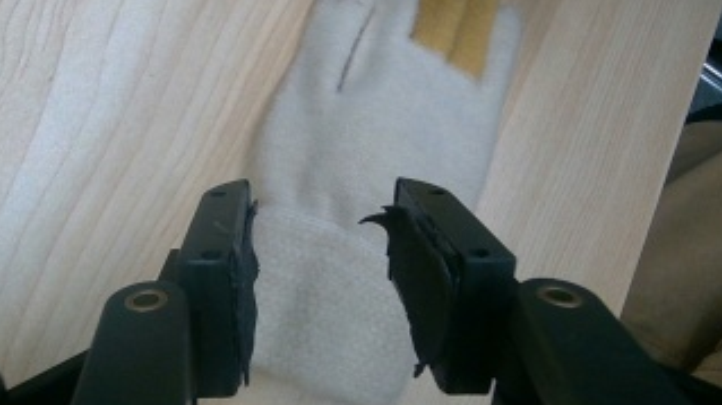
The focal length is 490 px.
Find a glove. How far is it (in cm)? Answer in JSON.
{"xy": [381, 116], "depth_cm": 19.5}
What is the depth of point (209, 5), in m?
0.20
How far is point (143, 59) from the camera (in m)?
0.19
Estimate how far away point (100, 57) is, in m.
0.19
